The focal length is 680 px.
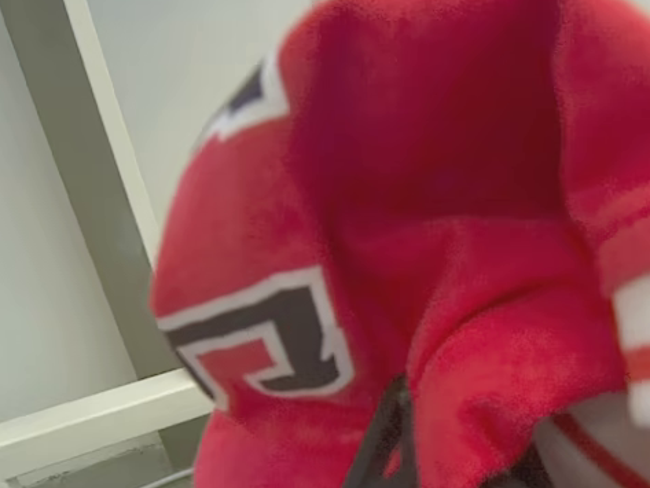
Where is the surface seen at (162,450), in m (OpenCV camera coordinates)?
(-0.181, 0.232, 0.761)

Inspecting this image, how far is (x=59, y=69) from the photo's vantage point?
0.71m

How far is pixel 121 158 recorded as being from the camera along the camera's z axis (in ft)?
2.49

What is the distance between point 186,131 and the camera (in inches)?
30.99

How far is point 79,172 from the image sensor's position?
0.74 metres

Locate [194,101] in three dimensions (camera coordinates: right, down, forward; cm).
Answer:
(-13.7, -15.1, 78.2)

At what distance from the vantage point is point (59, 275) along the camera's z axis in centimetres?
83.7

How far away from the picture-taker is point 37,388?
817 millimetres

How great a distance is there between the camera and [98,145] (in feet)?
2.45

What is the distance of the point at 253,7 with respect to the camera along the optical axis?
0.77 metres

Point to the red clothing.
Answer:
(505,190)
